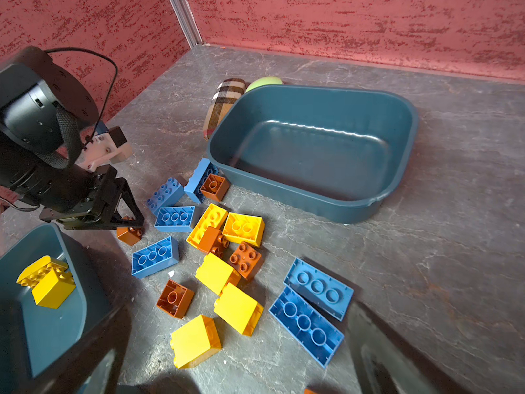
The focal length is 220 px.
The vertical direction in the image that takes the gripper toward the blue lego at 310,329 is down.
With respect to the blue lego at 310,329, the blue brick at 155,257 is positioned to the left in the frame.
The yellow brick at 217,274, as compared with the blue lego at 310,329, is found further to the left in the image.
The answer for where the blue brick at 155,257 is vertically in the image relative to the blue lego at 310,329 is up.
